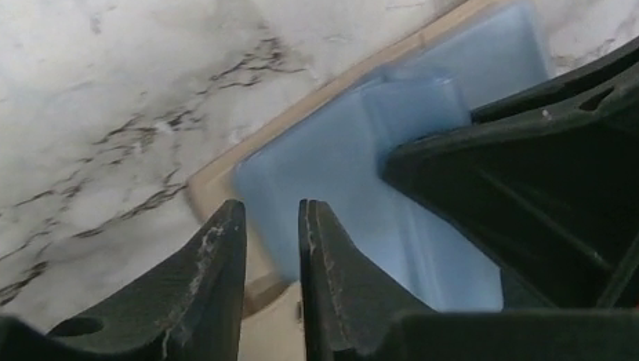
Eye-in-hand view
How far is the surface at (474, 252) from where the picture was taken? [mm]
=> ~230 millimeters.
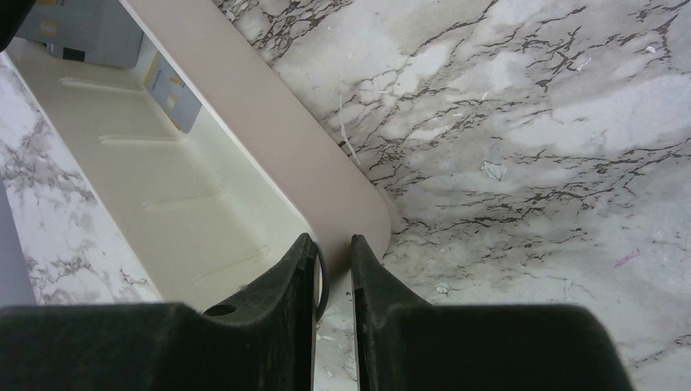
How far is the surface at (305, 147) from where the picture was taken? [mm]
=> ~171 millimeters.
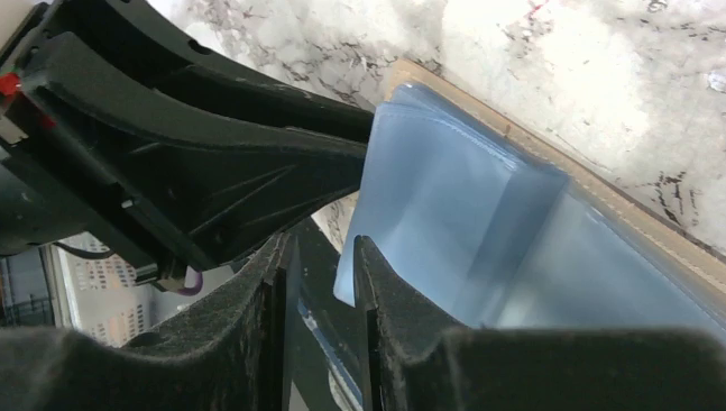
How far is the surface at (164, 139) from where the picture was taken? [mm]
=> ~147 millimeters.
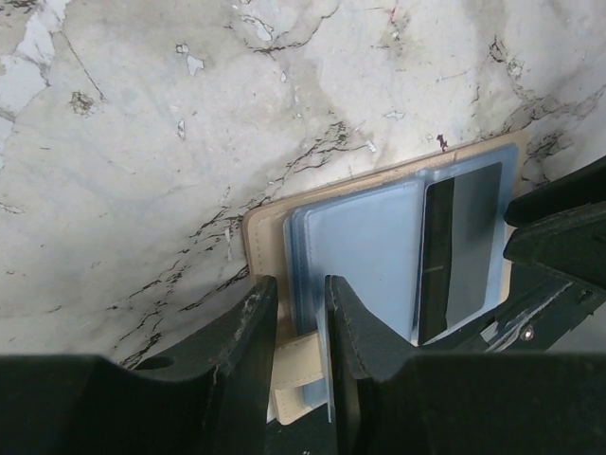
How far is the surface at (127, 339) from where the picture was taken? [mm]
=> ~133 millimeters.
